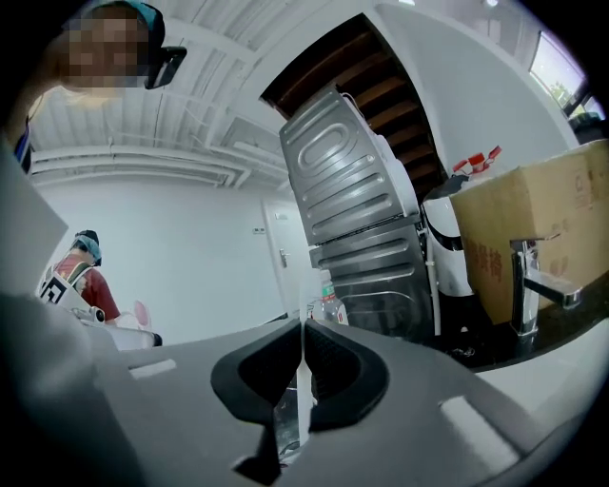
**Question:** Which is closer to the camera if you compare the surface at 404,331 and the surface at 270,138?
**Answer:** The surface at 404,331.

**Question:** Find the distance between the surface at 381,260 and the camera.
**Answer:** Roughly 20 inches.

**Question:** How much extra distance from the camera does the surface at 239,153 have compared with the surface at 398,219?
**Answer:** Roughly 41 inches.

